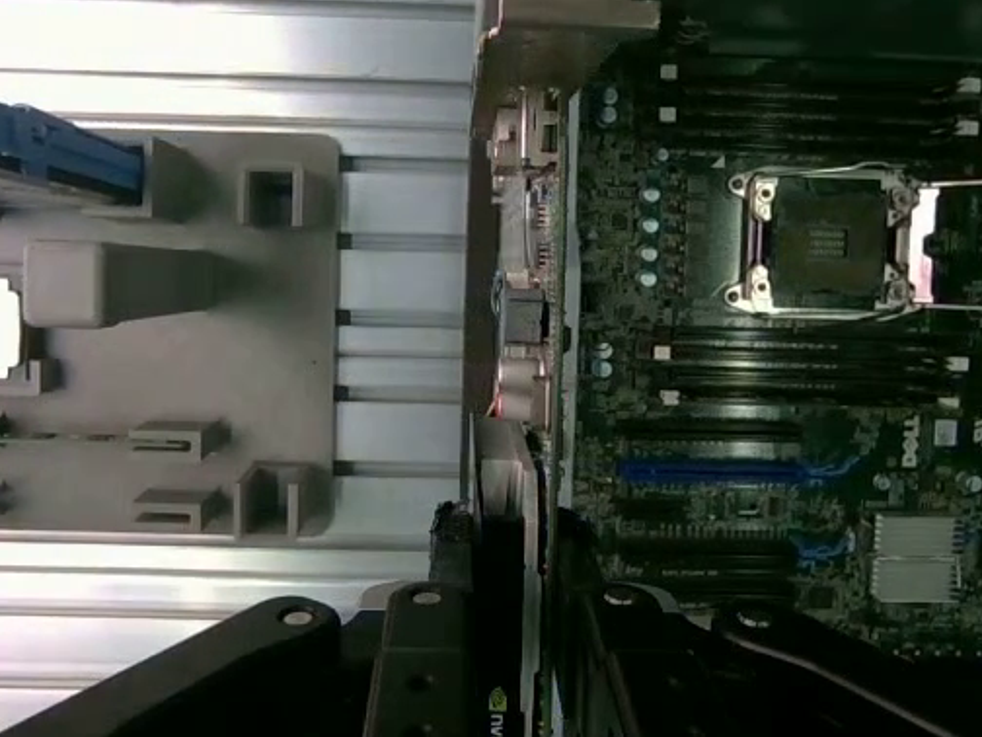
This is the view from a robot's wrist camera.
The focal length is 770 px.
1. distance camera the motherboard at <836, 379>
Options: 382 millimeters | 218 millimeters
382 millimeters
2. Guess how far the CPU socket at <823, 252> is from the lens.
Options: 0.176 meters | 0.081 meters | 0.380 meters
0.380 meters
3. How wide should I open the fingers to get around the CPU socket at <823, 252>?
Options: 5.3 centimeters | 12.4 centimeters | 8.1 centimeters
8.1 centimeters
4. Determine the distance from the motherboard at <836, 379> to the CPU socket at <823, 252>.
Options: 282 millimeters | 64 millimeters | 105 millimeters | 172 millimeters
64 millimeters
